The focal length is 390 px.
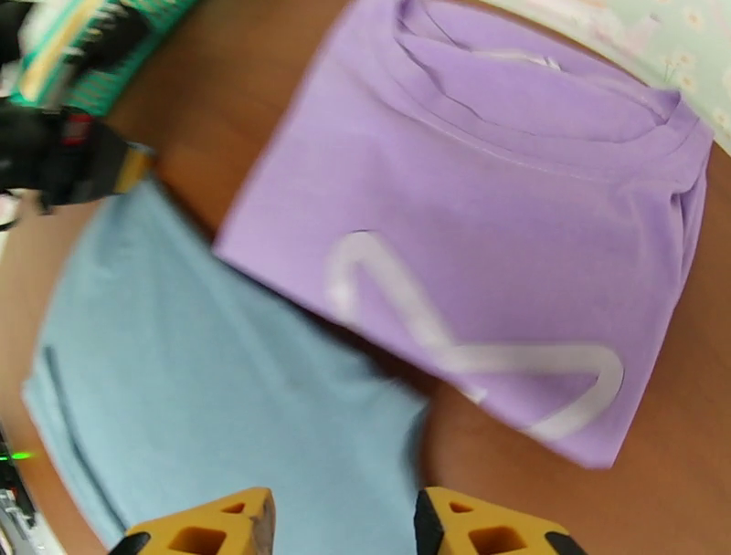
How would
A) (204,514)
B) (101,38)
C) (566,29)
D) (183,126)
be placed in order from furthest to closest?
(183,126) → (566,29) → (101,38) → (204,514)

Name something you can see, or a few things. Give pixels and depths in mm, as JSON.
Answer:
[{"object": "grey-blue garment", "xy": [228, 383], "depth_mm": 213}, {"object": "lilac shirt", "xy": [512, 228], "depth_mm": 136}]

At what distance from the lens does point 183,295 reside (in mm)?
229

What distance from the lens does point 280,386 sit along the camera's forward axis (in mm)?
203

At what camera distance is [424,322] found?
14.8 cm

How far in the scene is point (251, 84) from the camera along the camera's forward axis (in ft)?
0.756

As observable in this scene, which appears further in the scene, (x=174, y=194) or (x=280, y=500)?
(x=174, y=194)

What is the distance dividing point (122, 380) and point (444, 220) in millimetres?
248

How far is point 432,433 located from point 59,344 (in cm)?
33.8

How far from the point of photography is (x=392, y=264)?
0.148 meters

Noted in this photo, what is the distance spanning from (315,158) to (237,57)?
157 mm

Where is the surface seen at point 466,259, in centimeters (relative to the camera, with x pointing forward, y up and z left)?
(13.9, 1.6, -4.0)

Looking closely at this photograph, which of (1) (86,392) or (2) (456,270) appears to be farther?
(1) (86,392)

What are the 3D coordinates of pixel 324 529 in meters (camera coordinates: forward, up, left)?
(0.188, -0.127, 0.018)

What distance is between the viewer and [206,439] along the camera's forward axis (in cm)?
21.6

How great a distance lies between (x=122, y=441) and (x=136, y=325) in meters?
0.094

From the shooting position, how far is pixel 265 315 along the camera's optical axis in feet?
0.684

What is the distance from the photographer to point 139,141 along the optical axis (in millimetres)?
264
